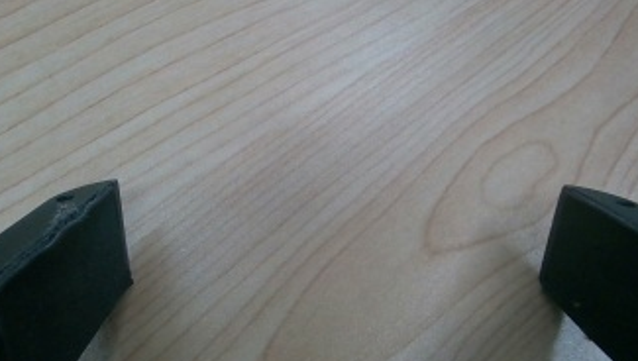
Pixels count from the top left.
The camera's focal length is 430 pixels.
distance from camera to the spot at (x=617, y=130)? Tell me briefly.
Measured from the camera, the spot at (x=617, y=130) is 4.6 in away.
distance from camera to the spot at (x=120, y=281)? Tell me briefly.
Measured from the camera, the spot at (x=120, y=281) is 3.4 in away.
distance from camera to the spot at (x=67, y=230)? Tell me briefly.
Measured from the camera, the spot at (x=67, y=230) is 2.6 in away.
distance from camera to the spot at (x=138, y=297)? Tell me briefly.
Measured from the camera, the spot at (x=138, y=297) is 3.6 in away.
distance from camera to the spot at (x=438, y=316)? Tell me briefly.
Measured from the camera, the spot at (x=438, y=316) is 3.7 in away.
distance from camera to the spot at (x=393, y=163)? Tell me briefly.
Measured from the camera, the spot at (x=393, y=163) is 4.3 in away.
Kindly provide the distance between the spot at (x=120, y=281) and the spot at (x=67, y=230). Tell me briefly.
distance from the spot at (x=120, y=281) to the spot at (x=67, y=230) is roughly 1.0 in
